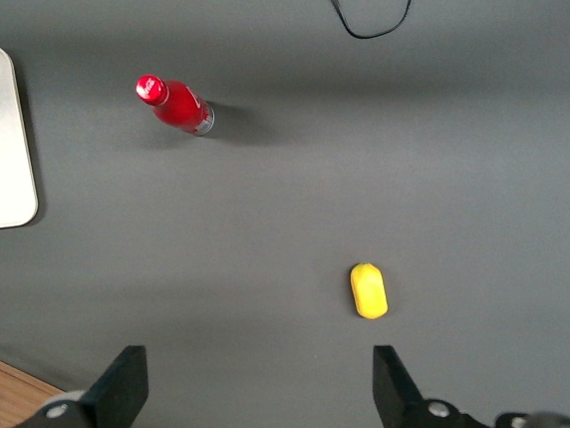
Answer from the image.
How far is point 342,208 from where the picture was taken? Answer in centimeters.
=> 59.2 centimeters.
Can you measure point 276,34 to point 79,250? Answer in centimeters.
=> 43.1 centimeters.
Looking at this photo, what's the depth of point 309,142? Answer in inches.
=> 22.8 inches.
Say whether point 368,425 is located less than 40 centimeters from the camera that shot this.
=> Nope.
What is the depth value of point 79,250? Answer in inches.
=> 23.5 inches.
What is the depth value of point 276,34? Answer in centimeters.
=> 56.0 centimeters.
